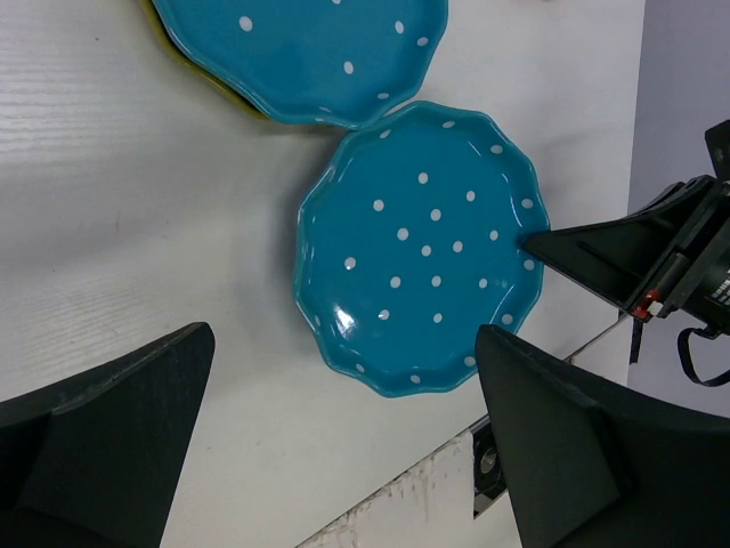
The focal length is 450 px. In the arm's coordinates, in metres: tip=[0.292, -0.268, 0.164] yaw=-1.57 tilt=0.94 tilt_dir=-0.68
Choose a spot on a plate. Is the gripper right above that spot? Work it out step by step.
Plate: pixel (424, 204)
Where the gripper would land: (191, 270)
Error right in the image ≈ 0.141 m
Error up in the image ≈ 0.036 m
Image right, in the arm's axes = (cos(yaw), sin(yaw)) = (cos(-1.57), sin(-1.57)) = (0.001, -1.000)
Image up, in the arm's axes = (-sin(yaw), cos(yaw)) = (1.000, 0.001)
Move = error right · image right + error up · image up = 0.141 · (0.001, -1.000) + 0.036 · (1.000, 0.001) = (0.036, -0.141) m
New position = tip + move = (0.292, -0.268) + (0.036, -0.141) = (0.328, -0.409) m
Length of the move = √(0.036² + (-0.141)²) = 0.146 m
Lined up (within 0.02 m)? 0.146 ≥ 0.02, so no
